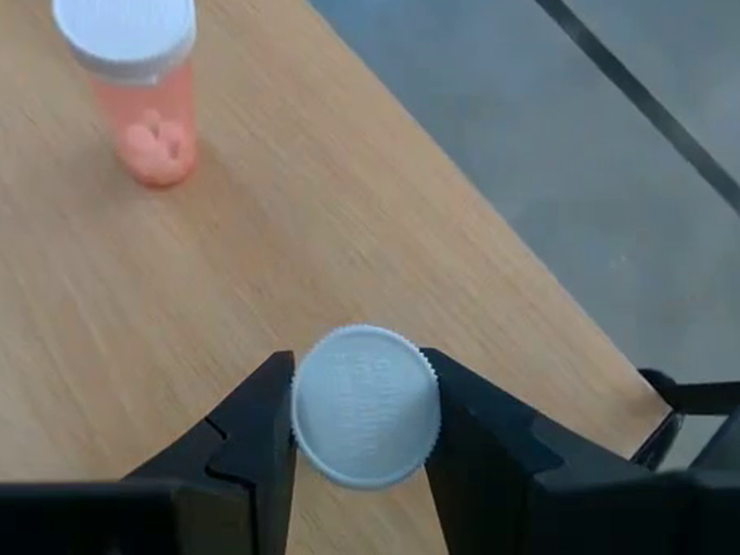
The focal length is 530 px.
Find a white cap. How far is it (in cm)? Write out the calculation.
Location: (366, 394)
Endpoints: (365, 326), (365, 487)
Size in the image = 487 - 326 = 161 px
Physical size: about 2.6 cm
Distance = focal length * physical size / size in the image = 530 * 2.6 / 161 = 8.6 cm
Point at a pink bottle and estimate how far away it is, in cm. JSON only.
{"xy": [128, 28], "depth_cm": 9.6}
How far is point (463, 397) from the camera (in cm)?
8.2
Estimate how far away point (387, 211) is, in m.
0.17
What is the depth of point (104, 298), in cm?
14.6
